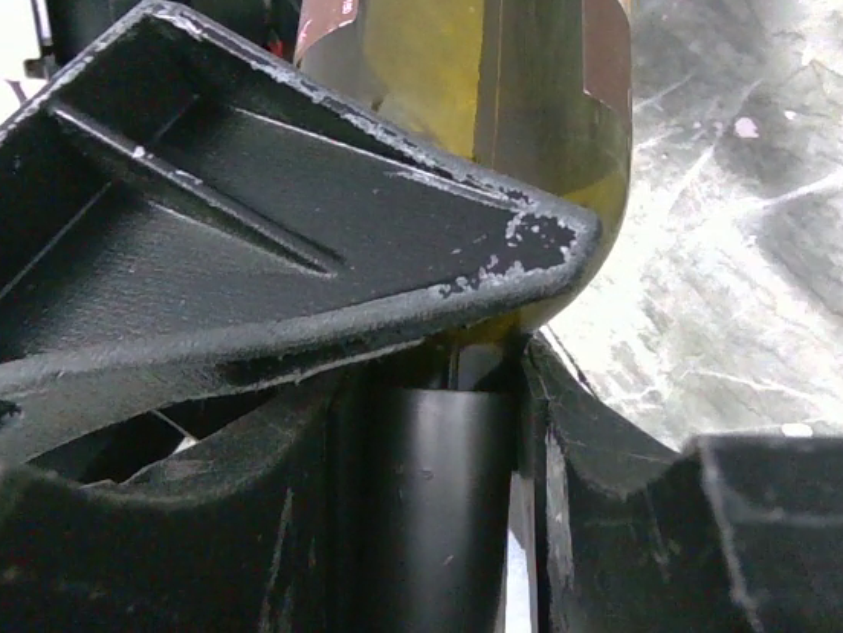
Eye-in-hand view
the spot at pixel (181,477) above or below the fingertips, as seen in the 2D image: below
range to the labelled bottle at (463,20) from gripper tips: 7 cm
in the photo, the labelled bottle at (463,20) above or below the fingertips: above
